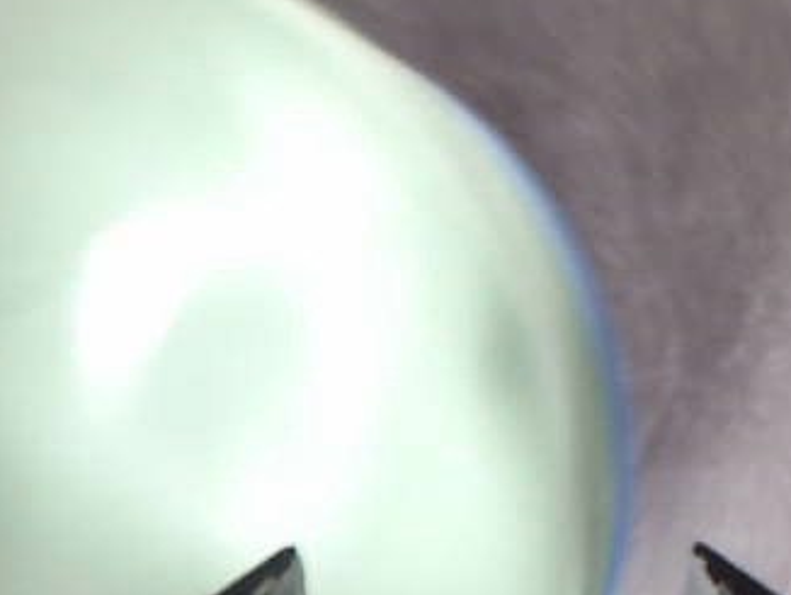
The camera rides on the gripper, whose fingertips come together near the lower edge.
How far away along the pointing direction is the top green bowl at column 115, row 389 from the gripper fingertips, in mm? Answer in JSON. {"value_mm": 84}
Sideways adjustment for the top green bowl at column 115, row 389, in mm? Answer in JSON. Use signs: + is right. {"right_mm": -75}
